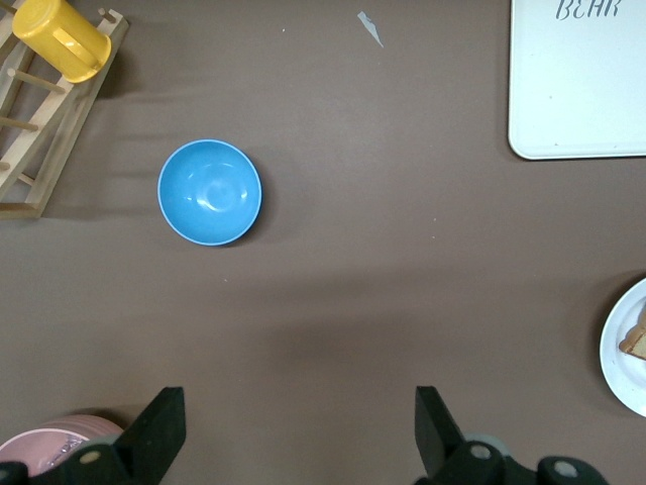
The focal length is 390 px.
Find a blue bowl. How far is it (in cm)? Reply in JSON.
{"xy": [209, 191], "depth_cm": 53.7}
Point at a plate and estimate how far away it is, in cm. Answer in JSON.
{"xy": [624, 371], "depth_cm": 54.8}
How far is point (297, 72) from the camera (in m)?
0.524
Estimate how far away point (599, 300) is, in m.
0.548
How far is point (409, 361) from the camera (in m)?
0.566
